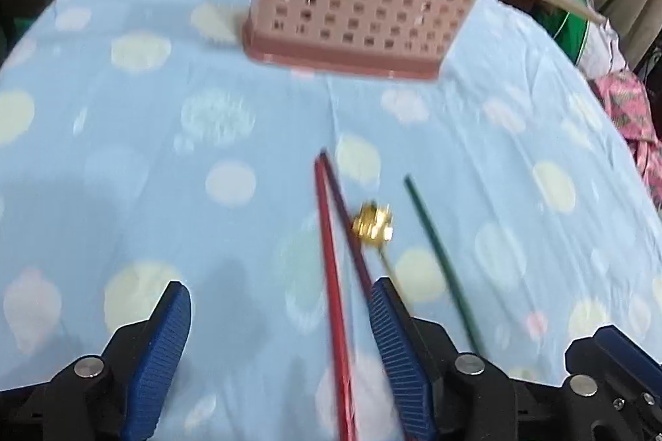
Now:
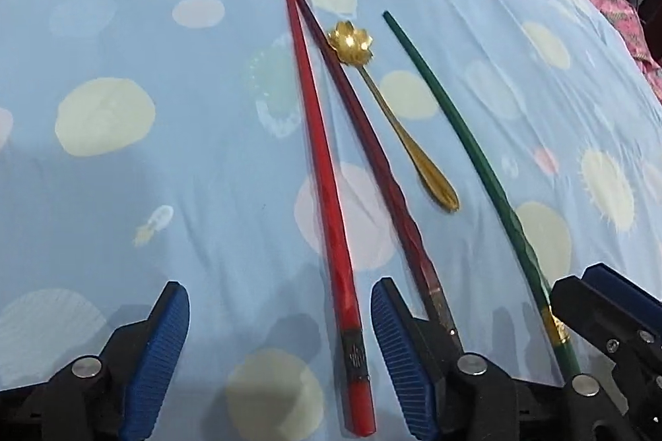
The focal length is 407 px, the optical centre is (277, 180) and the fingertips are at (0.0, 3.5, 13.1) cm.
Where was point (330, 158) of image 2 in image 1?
[347, 352]
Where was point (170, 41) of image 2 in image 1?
[203, 218]
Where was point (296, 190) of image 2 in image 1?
[317, 382]
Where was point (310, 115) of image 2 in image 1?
[333, 310]
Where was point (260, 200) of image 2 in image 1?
[286, 387]
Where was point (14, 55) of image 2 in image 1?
[51, 214]
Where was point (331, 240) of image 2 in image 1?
[343, 423]
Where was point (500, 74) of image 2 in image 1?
[506, 234]
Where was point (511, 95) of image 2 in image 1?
[513, 256]
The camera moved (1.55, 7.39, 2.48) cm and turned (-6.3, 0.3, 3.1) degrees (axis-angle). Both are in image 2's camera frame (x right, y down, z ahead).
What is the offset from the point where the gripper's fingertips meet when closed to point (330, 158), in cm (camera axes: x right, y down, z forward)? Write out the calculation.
Match in image 1: (347, 352)
Lens distortion: too large to triangulate
Estimated depth ≈ 17.8 cm
Right of the camera = (x - centre x) × depth / focal length = (330 - 277) × 17.8 / 407 = 2.3 cm
Down from the camera = (y - centre y) × depth / focal length = (158 - 180) × 17.8 / 407 = -1.0 cm
From the fingertips = (right, down, depth) - fingertips = (2.3, -1.0, 17.8) - (0.0, 3.5, 13.1) = (2.3, -4.5, 4.7) cm
Between the fingers? no
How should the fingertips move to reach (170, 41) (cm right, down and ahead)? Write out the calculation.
Match in image 1: (203, 218)
Lens distortion: too large to triangulate
Estimated depth ≈ 20.4 cm
Right of the camera ≈ -5.8 cm
Down from the camera ≈ -7.5 cm
From the fingertips = (right, down, depth) - fingertips = (-5.8, -7.5, 20.4) - (0.0, 3.5, 13.1) = (-5.8, -11.0, 7.3) cm
Between the fingers? no
